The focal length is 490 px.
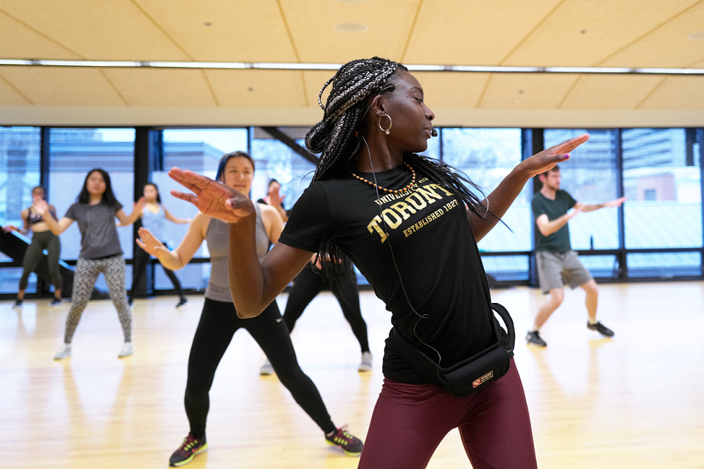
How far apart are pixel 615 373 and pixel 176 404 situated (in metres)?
3.19

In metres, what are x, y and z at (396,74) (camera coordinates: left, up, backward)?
(-0.11, 0.41, -1.26)

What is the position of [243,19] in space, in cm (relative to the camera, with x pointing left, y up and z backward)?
(122, 242, -550)

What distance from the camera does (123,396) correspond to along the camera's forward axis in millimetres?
3406

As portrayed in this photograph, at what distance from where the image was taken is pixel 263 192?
877 cm

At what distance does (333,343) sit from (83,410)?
2269 mm

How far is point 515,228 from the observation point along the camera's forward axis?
9148 mm

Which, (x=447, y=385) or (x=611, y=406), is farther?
(x=611, y=406)

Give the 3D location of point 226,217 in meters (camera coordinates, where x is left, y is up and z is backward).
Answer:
(0.26, 0.03, -1.01)

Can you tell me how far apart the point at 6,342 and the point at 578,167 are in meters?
9.20

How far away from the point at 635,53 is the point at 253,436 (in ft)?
22.4

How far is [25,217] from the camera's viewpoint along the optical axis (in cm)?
760

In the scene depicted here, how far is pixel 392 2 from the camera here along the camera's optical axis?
5.30 metres

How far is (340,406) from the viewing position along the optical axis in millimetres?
3152

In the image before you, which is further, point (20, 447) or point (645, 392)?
point (645, 392)

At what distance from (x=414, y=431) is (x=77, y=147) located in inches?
356

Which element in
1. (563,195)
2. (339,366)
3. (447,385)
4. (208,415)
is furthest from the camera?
(563,195)

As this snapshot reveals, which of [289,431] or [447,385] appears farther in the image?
[289,431]

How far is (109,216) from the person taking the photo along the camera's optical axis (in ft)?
14.4

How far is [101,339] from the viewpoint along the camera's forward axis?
5.16m

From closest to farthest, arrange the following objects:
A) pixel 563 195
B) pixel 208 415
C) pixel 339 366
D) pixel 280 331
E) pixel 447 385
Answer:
pixel 447 385 → pixel 280 331 → pixel 208 415 → pixel 339 366 → pixel 563 195

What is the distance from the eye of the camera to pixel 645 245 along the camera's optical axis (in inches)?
364

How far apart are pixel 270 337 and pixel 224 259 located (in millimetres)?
467
